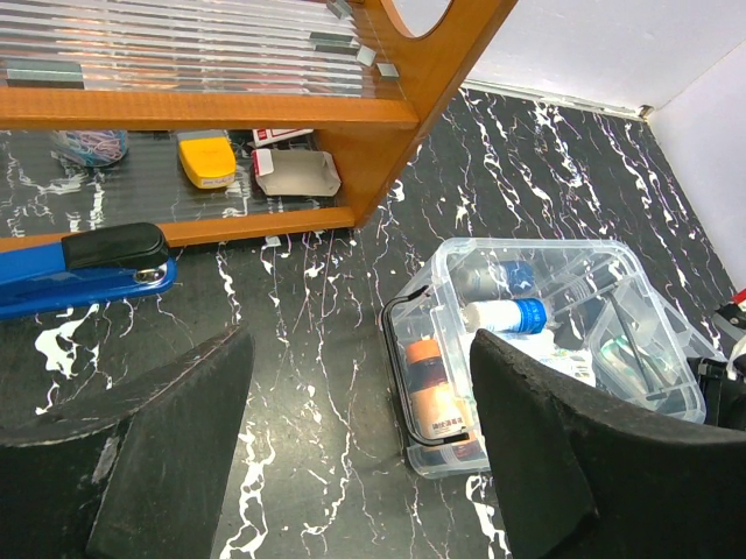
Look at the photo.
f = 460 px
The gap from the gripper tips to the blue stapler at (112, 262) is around twenty-four centimetres.
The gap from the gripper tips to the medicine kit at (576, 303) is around thirty-seven centimetres.
